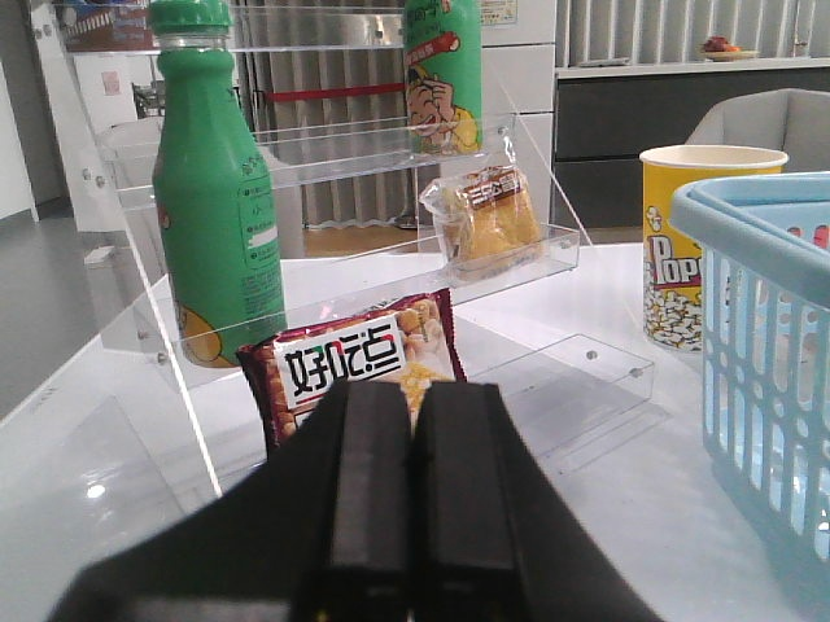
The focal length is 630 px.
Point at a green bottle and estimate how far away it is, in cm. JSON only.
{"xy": [215, 207], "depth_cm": 35.0}
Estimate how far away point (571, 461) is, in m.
0.449
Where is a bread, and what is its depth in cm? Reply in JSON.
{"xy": [489, 223], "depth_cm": 49.5}
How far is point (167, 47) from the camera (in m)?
0.336
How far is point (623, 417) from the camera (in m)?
0.500
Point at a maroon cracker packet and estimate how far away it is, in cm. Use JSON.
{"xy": [363, 369], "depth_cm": 37.4}
